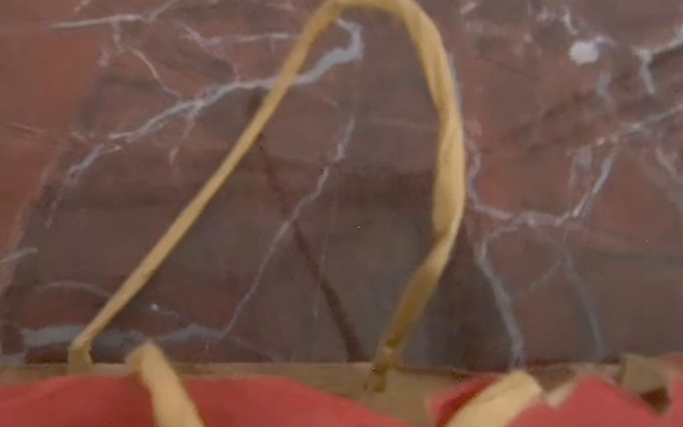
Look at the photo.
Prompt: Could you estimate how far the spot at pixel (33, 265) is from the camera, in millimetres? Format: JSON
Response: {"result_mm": 118}

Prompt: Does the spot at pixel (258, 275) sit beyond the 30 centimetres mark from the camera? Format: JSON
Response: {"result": false}

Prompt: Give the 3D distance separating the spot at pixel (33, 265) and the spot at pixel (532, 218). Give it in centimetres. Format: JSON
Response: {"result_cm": 14.3}

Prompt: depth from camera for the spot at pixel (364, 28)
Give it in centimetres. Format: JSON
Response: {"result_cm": 17.7}

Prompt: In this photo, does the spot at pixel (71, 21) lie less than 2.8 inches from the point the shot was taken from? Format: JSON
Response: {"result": false}

